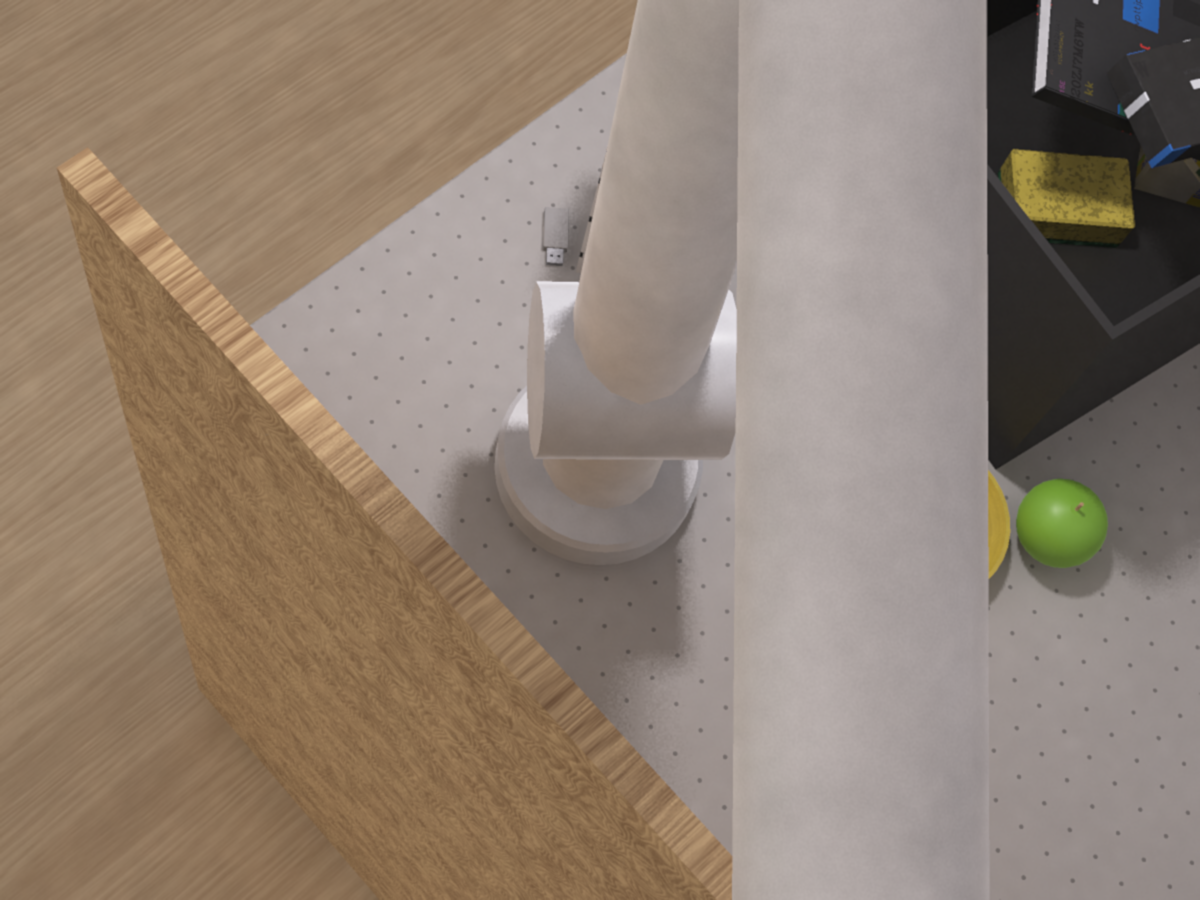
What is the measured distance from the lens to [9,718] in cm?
195.1

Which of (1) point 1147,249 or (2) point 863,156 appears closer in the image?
(2) point 863,156

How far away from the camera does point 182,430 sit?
1172 mm

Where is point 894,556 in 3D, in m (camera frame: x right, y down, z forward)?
(0.090, 0.032, 0.571)

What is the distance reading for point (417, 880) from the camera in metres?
1.626

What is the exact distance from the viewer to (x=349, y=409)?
4.242 ft

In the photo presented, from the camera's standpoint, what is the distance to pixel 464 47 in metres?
2.326

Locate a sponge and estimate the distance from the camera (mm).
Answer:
(1072, 196), 1389 mm

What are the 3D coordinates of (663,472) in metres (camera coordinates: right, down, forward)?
(0.043, 0.015, 1.268)

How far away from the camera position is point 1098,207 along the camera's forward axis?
1.389 meters

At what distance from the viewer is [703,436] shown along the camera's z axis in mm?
1116

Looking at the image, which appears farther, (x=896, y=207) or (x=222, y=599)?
(x=222, y=599)

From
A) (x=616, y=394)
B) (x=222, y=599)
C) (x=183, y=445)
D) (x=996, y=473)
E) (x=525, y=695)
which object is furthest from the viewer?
(x=222, y=599)

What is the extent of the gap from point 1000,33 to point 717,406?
54.1 cm

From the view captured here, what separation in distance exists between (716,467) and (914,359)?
2.418 feet

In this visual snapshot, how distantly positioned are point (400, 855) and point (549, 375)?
0.669 metres

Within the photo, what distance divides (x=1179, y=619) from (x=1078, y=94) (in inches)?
14.64

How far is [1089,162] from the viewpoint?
1402 millimetres
